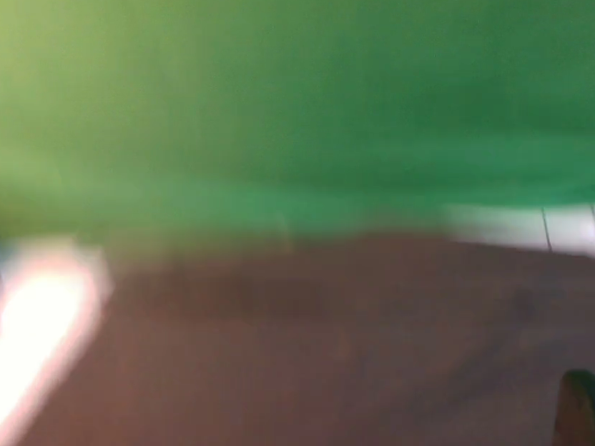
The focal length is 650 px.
### Give the range difference of the spot at (284,23) relative to the spot at (565,299). [m]
About 0.088 m.

### What's farther from the viewpoint: the spot at (232,360) or the spot at (479,226)?
The spot at (479,226).

### How far off is the spot at (134,91) from whoever took this picture (m)?
About 0.724 m.

### How far off is the spot at (410,122) from whoever took this picture (m)?
About 0.671 m.

### How far back from the lens is the spot at (405,63) (m)?
About 0.642 m.

### How far do you reckon the spot at (479,226) is from the spot at (232,360) (m)?
About 0.306 m.

